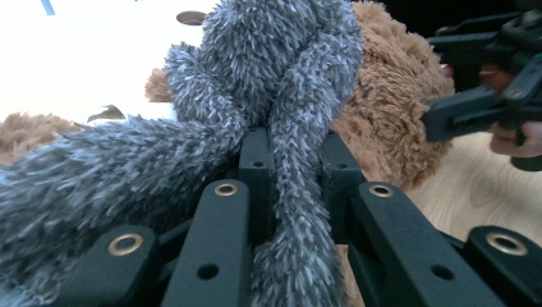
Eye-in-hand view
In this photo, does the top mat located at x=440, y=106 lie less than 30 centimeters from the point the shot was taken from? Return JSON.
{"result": null}
